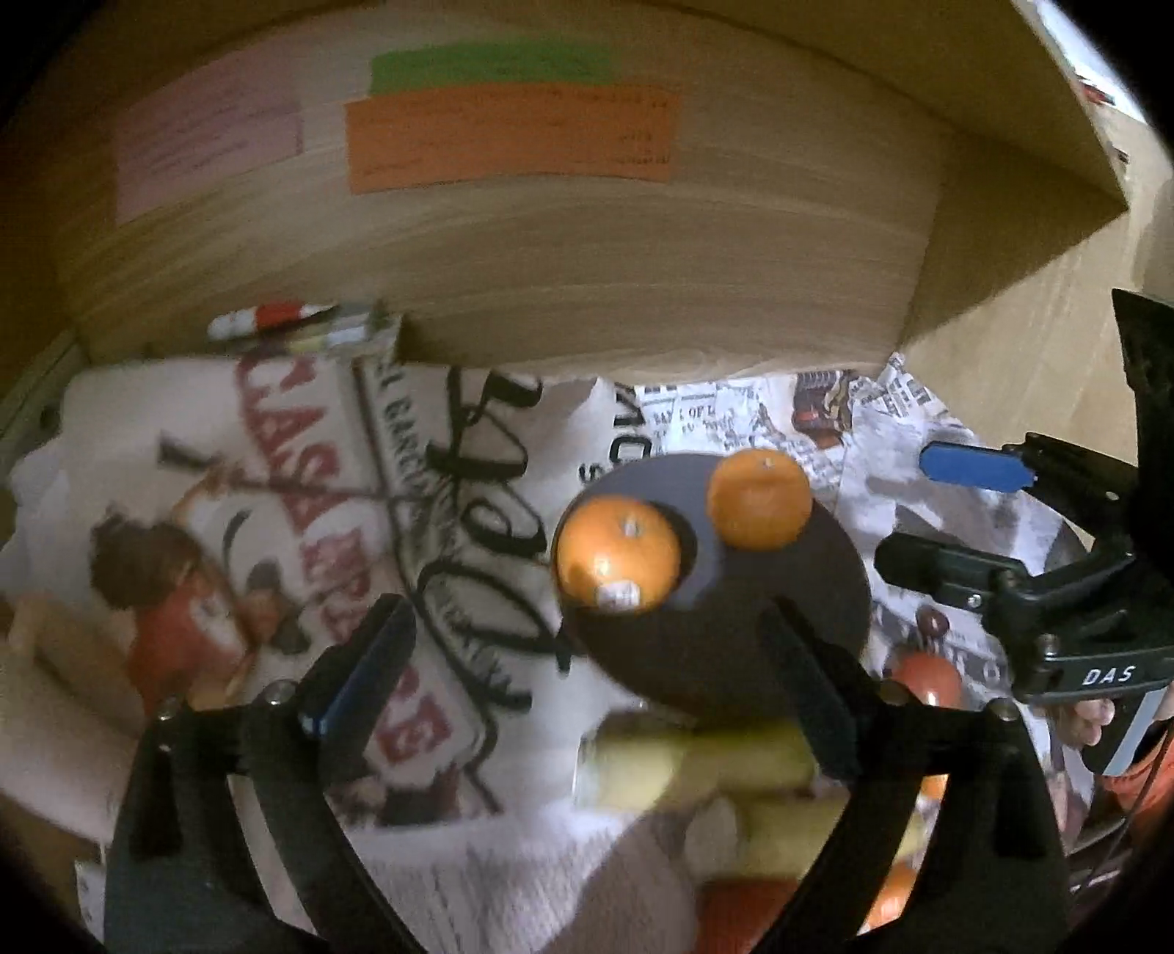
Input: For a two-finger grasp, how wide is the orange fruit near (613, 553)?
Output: Just about 2.5 in.
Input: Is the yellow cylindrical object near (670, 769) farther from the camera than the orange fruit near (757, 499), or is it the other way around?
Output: The farther one is the orange fruit.
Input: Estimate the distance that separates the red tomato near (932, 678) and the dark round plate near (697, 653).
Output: The distance is about 5.3 in.
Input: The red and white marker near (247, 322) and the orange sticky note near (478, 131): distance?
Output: 7.2 in
